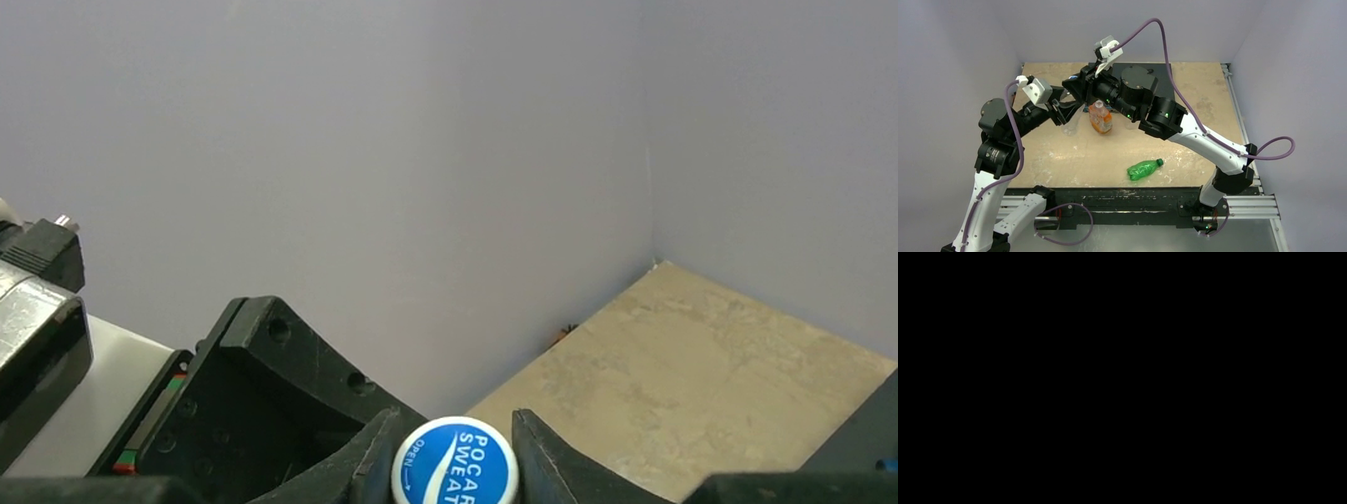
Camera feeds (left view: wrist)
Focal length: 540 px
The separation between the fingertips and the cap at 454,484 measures 2.5 cm.
